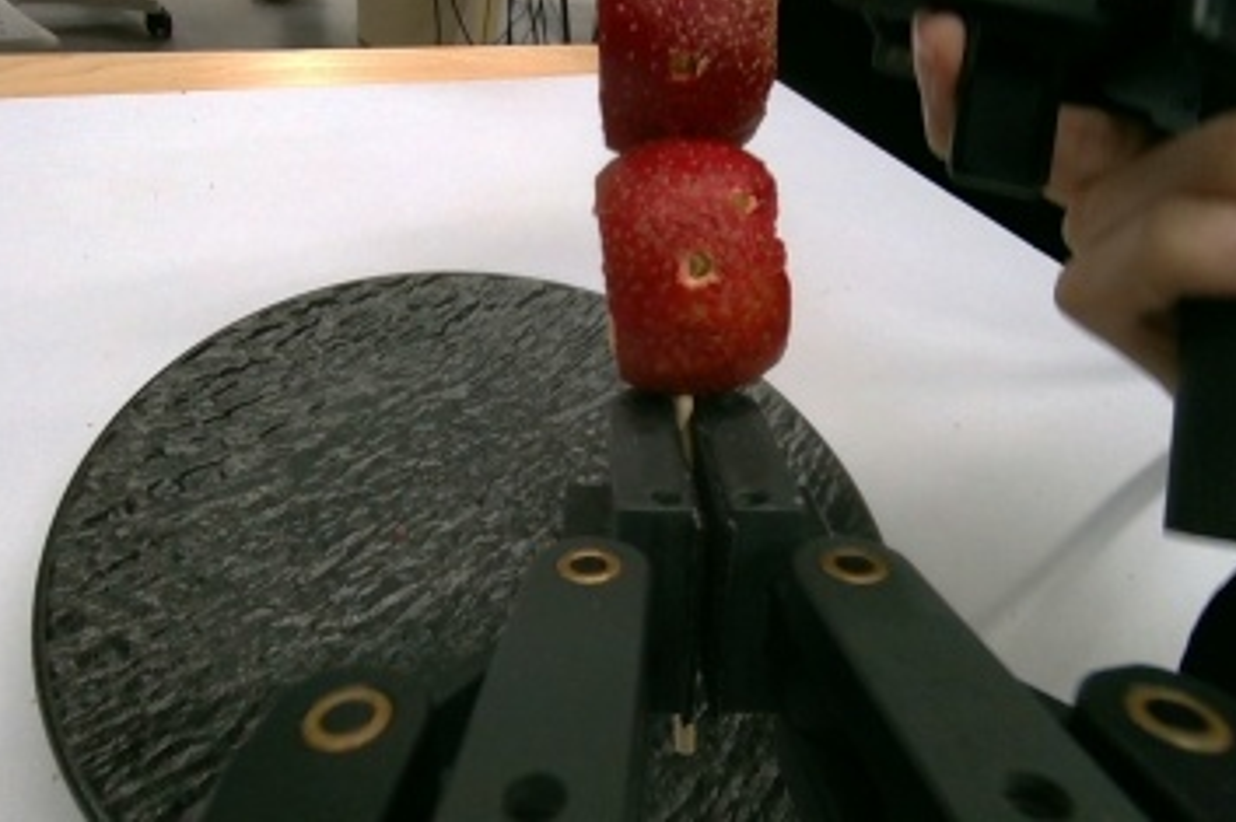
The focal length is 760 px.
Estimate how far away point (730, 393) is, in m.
0.097
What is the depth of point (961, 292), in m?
0.389
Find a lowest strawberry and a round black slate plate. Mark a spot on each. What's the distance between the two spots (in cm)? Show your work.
Lowest strawberry: pixel (684, 190), depth ≈ 8.7 cm
Round black slate plate: pixel (306, 519), depth ≈ 19.4 cm
Offset across the image ≈ 10.1 cm
Depth offset = 19.4 - 8.7 = 10.7 cm
Distance = sqrt(offset across the image^2 + depth offset^2) = sqrt(10.1^2 + 10.7^2) = 14.7 cm
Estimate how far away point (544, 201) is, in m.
0.360
